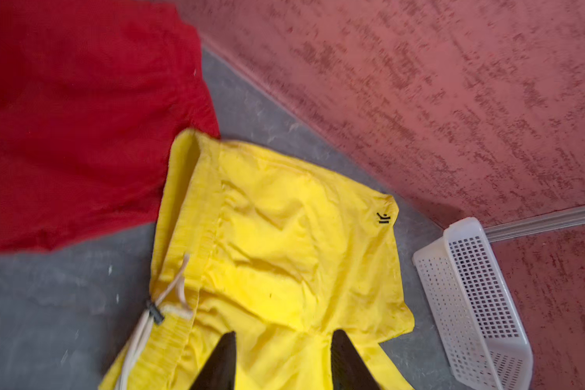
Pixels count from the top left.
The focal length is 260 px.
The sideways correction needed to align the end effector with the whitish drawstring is 129 mm to the left.
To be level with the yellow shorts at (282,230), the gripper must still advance 284 mm.
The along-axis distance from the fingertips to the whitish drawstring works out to 95 mm.
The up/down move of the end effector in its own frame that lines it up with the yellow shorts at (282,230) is 143 mm down.
